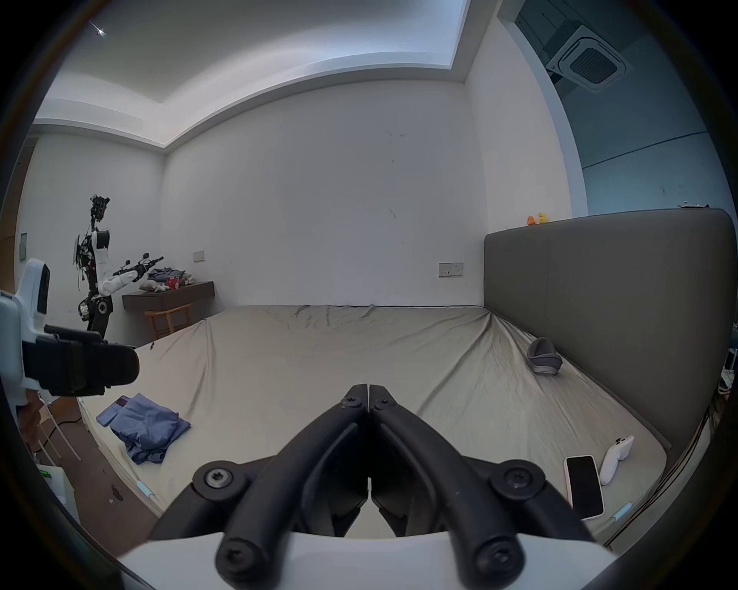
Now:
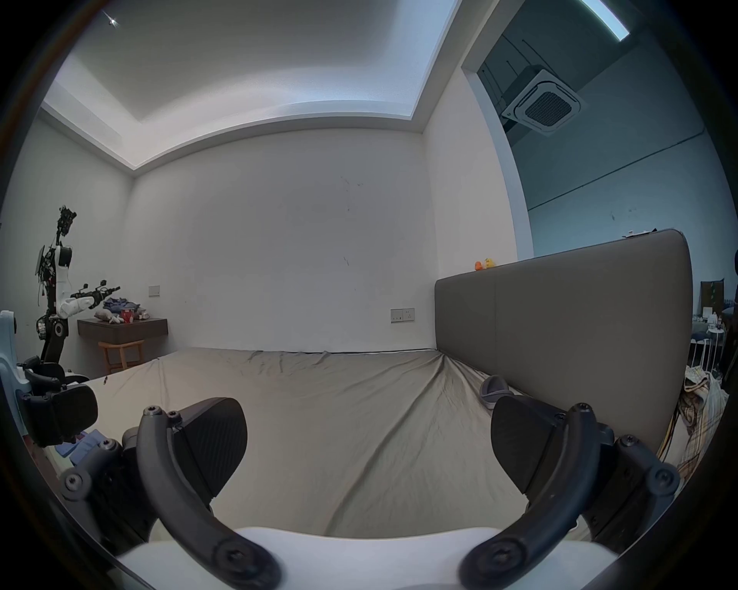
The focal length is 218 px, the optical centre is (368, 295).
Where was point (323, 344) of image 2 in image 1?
[370, 298]
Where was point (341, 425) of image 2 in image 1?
[388, 378]
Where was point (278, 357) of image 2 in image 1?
[325, 311]
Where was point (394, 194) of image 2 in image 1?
[440, 145]
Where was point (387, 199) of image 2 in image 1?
[432, 150]
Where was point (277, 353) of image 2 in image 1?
[324, 307]
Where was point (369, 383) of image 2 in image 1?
[416, 337]
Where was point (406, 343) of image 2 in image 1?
[453, 299]
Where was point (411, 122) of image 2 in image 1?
[451, 72]
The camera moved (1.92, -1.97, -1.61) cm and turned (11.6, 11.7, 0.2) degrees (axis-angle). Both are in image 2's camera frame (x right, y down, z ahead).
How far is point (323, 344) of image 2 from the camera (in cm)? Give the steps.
Same point in image 1: (370, 298)
Lens distortion: small
Corrected for the turn = (370, 298) rotated by (-11.6, -11.7, -0.2) degrees = (324, 344)
Shift in x = 324 - 323 = 1 px, too small to triangulate
Depth by eye ≈ 149.2 cm
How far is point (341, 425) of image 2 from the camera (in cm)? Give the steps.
Same point in image 1: (388, 378)
Lens distortion: too large to triangulate
Depth by eye ≈ 58.3 cm
